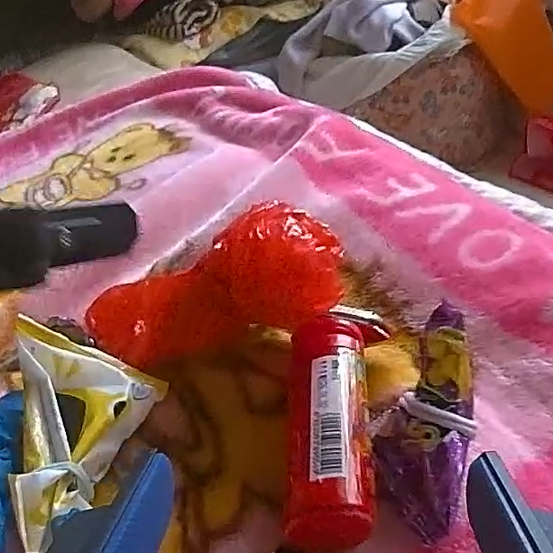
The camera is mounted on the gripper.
Operator: If the camera turned away from the bar wrapper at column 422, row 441 by mistake, from which edge of the view would the bar wrapper leave, right or left?
Robot: right
Operator: Would a person facing the camera need to reach to their right to get the bar wrapper?
Robot: no
